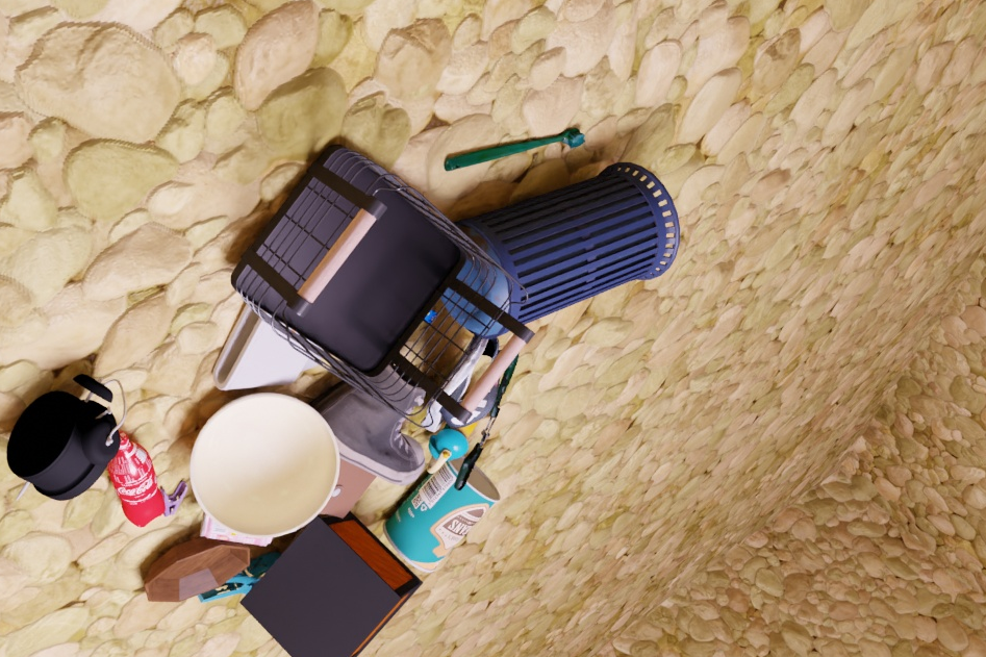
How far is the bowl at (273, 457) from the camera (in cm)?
99.2
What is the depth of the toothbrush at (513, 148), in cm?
98.7
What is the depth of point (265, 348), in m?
0.926
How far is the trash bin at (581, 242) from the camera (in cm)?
104.1
